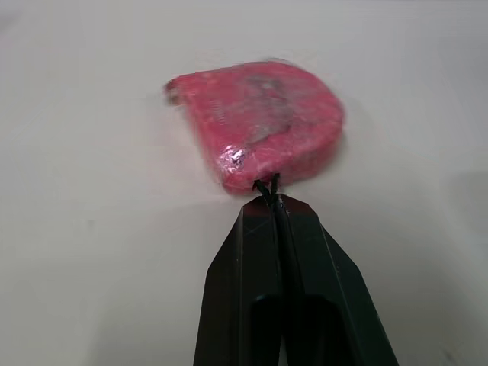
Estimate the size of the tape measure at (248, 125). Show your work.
True size ≈ 5.6 cm
Edge pixels: (196, 138), (341, 104)
Size in pixels = √((341 − 196)² + (138 − 104)²) = 149 px
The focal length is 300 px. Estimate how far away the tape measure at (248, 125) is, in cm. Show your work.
Distance from the camera = focal length × true size ÷ size in pixels = 300 × 5.6 ÷ 149 = 11.3 cm
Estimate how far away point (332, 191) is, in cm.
10.2
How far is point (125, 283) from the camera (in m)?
0.084
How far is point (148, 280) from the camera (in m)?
0.084
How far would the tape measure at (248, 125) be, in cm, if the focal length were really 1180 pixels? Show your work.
Distance from the camera = focal length × true size ÷ size in pixels = 1180 × 5.6 ÷ 149 = 44.3 cm
